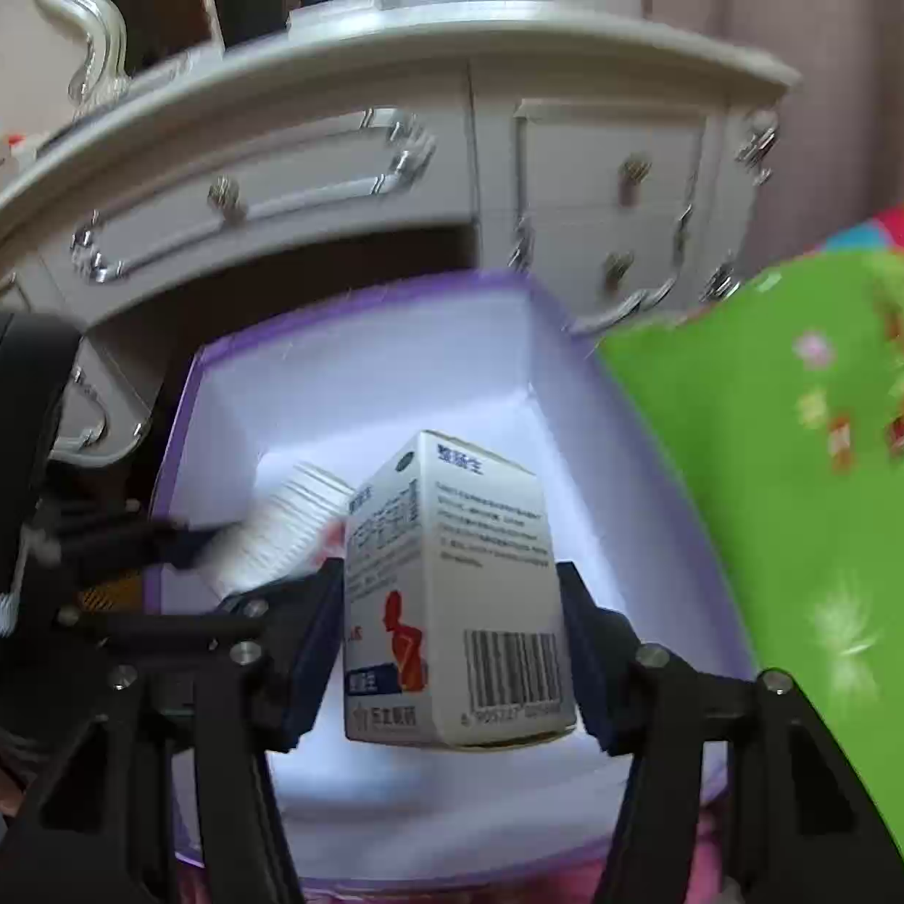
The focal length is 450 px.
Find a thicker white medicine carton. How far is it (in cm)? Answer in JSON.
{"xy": [466, 566], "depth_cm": 9.0}
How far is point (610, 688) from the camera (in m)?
0.07
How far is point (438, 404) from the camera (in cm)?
32.7
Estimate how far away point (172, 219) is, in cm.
29.7
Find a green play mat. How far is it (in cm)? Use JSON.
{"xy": [807, 472], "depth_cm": 14.1}
